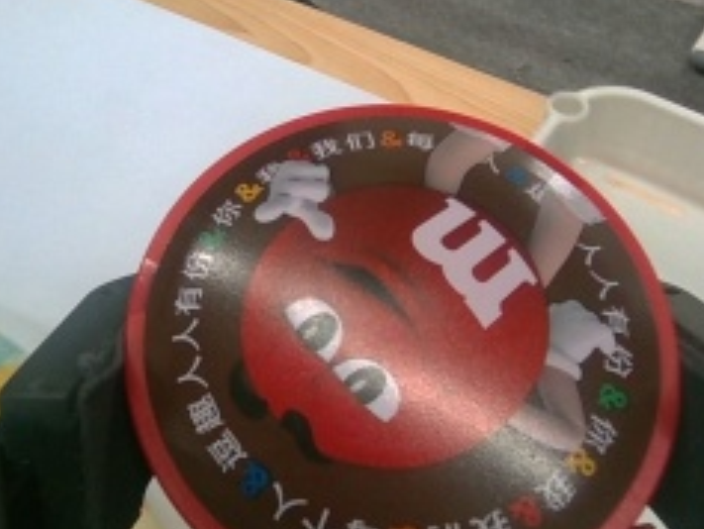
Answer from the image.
Question: How far from the camera would you say the brown printed lid near (402, 372) is? (Unit: cm) Round it.
Answer: About 8 centimeters from the camera.

Question: How far from the camera would you say the surface at (426, 28) is? (Unit: cm) Round it.
Answer: About 138 centimeters from the camera.

Question: How far from the camera would you say the surface at (96, 150) is? (Unit: cm) Round it.
Answer: About 32 centimeters from the camera.

Question: How far from the camera would you say the surface at (120, 99) is? (Unit: cm) Round it.
Answer: About 33 centimeters from the camera.

Question: How far from the camera would you say the surface at (43, 25) is? (Unit: cm) Round it.
Answer: About 37 centimeters from the camera.

Question: How far from the camera would you say the surface at (372, 93) is? (Unit: cm) Round it.
Answer: About 35 centimeters from the camera.

Question: Where along the depth axis is the surface at (408, 343), counting from the camera? (Unit: cm) Round it.
Answer: I'd estimate 8 centimeters.

